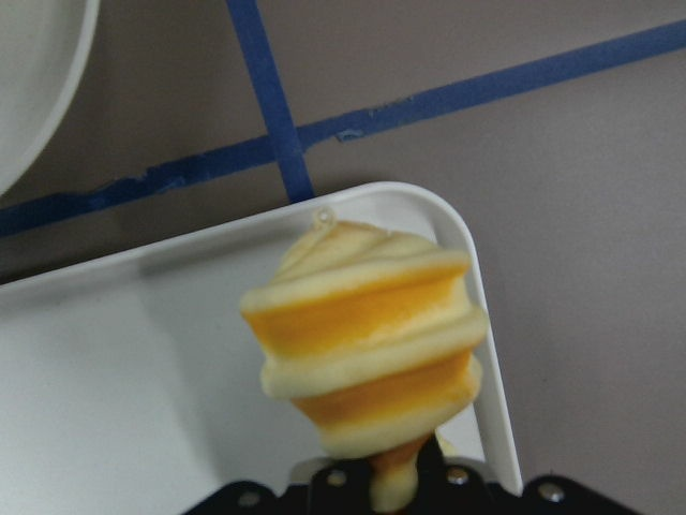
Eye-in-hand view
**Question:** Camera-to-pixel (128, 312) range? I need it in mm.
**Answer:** 193

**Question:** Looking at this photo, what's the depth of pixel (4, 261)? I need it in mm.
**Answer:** 186

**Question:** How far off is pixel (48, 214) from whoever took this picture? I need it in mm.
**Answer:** 182

